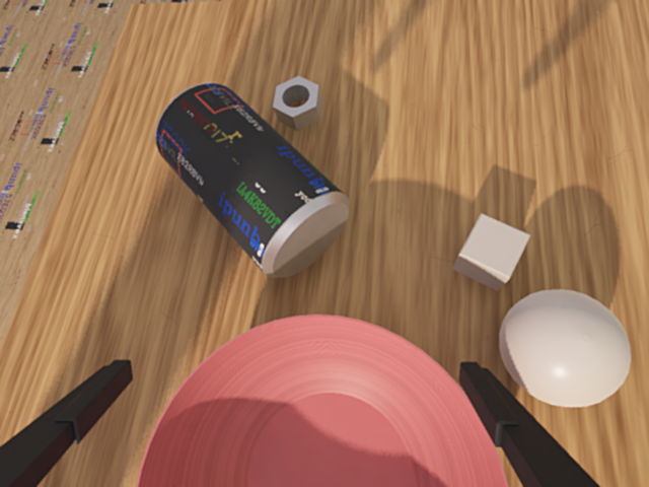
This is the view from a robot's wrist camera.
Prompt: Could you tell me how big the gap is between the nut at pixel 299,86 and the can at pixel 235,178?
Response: around 0.8 in

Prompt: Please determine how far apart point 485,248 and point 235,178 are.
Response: around 5.6 in

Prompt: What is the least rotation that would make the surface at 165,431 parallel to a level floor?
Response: around 86°

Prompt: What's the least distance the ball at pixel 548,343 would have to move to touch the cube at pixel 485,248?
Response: around 0.5 in

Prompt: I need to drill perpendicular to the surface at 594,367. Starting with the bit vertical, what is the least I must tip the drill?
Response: around 25°

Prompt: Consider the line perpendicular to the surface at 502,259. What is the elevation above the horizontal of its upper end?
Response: around 90°

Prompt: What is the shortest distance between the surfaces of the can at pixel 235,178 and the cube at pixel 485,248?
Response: around 2.7 in

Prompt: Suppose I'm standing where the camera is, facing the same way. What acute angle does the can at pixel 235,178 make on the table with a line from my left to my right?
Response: around 48°

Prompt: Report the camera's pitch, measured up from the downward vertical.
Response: around 22°

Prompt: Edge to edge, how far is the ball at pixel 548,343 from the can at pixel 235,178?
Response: around 4.1 in

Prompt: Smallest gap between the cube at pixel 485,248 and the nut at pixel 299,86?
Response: around 5.4 in

